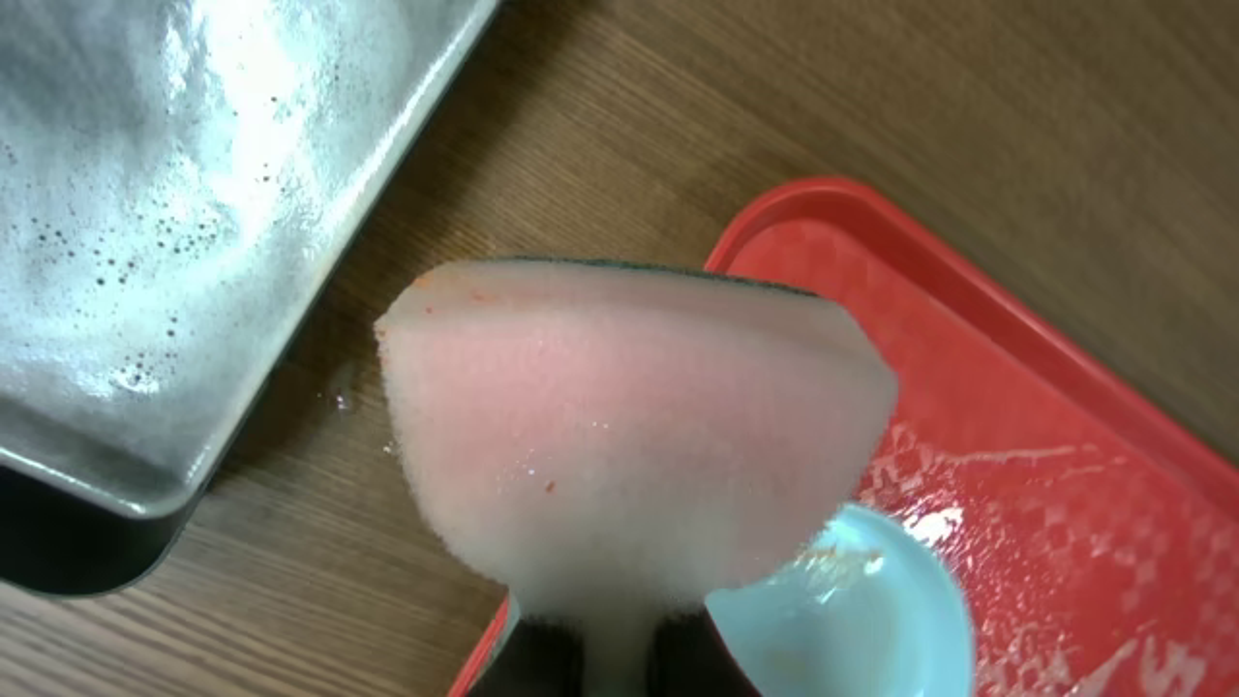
Query: How wide do my fingers need to spread to hold the pale sponge at pixel x=643, y=409? A rough figure will do. Answer in a sentence.
Result: The pale sponge at pixel x=643, y=409 has a width of 5 centimetres.
Query: Work out how far the tray at pixel x=1069, y=502 is from the pale sponge at pixel x=643, y=409. A rough figure will do. Answer in a sentence.
Result: A straight line from the tray at pixel x=1069, y=502 to the pale sponge at pixel x=643, y=409 would be 32 centimetres long.
